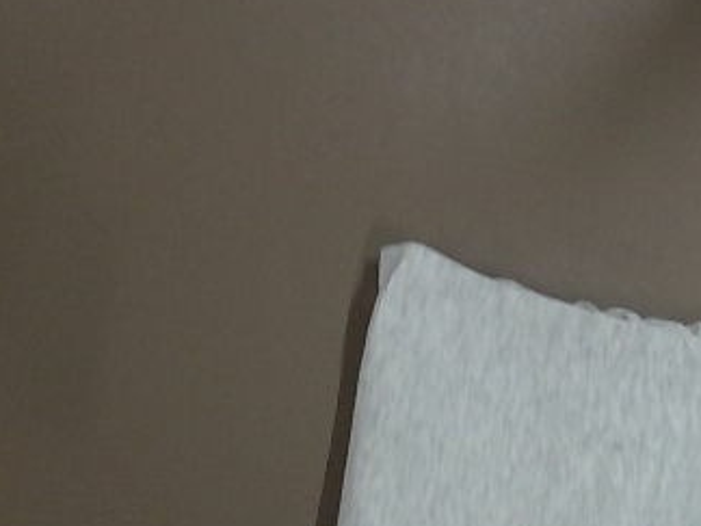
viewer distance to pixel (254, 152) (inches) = 12.7
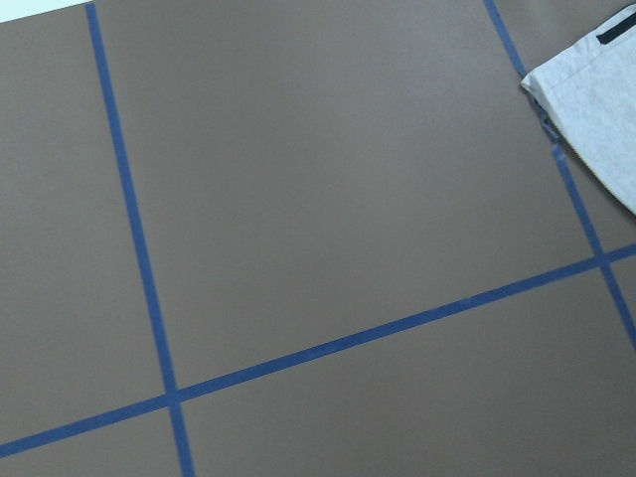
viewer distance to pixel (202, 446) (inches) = 14.9
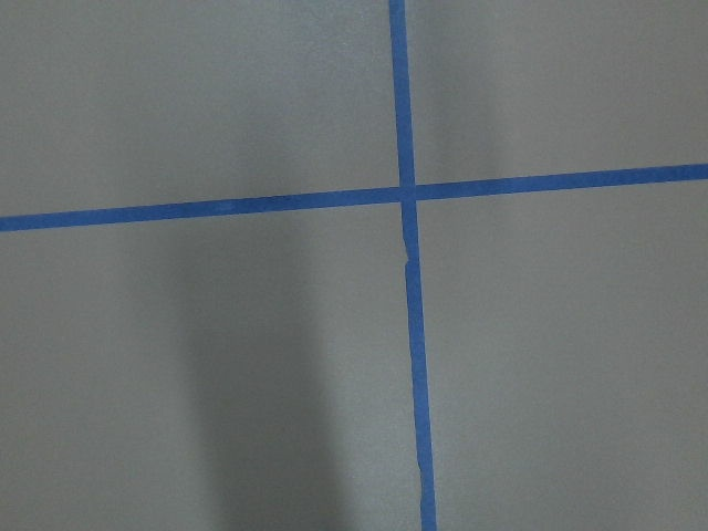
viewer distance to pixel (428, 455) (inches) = 13.5
